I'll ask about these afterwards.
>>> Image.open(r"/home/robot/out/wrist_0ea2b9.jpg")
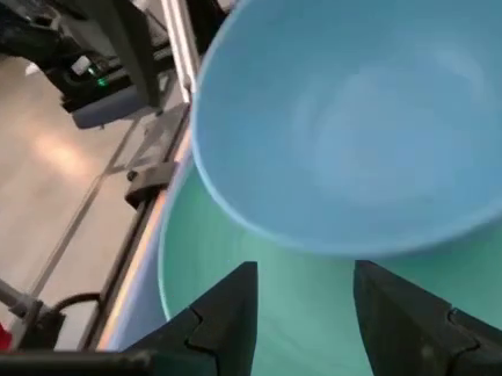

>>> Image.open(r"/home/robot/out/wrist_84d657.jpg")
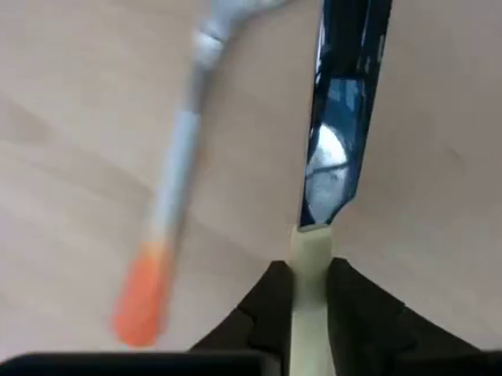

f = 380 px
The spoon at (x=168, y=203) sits 130 mm from the camera.
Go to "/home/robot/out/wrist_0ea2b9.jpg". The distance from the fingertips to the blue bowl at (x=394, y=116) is 116 mm.
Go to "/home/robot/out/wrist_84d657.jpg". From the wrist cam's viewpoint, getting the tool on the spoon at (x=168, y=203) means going up.
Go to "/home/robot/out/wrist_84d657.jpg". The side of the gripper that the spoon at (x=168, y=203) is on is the left.
